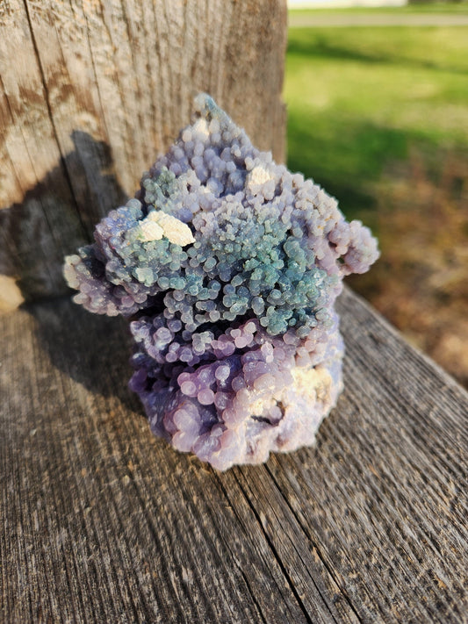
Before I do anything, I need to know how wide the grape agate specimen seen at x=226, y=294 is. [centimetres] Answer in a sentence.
The width across the grape agate specimen seen at x=226, y=294 works out to 7.4 centimetres.
